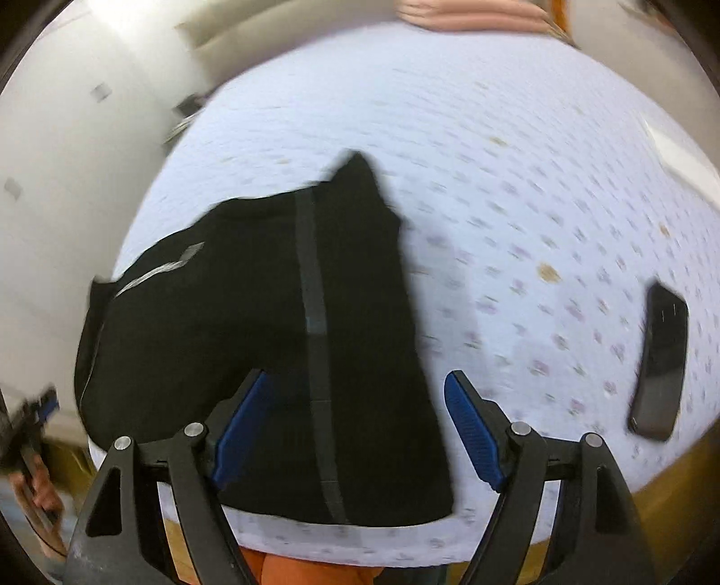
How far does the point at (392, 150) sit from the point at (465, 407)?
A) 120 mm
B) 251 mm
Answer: B
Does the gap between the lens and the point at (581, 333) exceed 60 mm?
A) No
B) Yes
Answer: B
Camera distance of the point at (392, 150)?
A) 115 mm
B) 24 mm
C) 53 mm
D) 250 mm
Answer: D
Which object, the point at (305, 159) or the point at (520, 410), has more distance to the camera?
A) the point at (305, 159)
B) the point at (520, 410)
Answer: A
